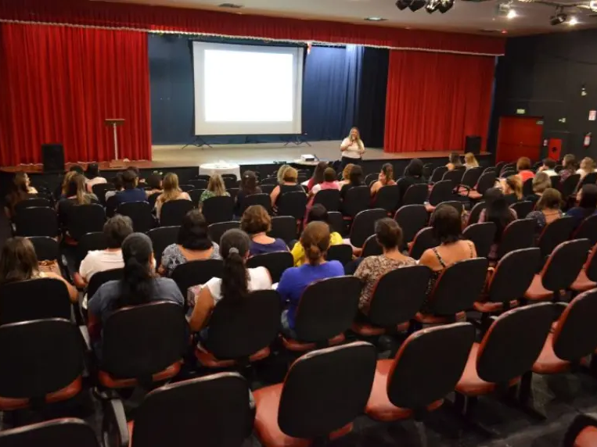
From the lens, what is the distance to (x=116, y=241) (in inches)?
136

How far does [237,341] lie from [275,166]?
820 cm

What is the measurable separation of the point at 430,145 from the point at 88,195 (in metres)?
10.9

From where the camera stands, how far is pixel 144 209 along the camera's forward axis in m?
5.50

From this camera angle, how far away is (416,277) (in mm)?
3208

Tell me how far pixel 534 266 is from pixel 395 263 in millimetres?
1135

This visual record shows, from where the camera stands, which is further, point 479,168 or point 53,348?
point 479,168

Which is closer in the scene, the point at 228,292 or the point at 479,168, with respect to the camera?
the point at 228,292

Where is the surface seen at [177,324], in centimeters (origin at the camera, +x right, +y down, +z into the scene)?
(-63, 52, 263)

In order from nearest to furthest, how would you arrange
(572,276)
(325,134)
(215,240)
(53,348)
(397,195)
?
(53,348) < (572,276) < (215,240) < (397,195) < (325,134)

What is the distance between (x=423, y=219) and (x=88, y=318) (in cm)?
385

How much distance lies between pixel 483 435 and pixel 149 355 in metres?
1.88

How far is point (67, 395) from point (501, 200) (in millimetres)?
3935

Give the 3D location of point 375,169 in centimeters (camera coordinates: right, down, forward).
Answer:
(189, -132, 1256)

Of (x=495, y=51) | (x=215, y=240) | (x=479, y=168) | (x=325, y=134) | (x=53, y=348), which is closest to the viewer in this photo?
(x=53, y=348)

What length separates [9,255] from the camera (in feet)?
9.49

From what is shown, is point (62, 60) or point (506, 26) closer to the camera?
point (62, 60)

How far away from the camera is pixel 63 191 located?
19.5 feet

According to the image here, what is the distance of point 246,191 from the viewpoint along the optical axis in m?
6.25

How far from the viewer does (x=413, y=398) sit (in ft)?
7.90

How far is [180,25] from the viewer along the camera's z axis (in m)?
10.1

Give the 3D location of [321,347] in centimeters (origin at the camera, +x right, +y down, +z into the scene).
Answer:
(15, 77, 316)

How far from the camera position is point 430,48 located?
13076 millimetres
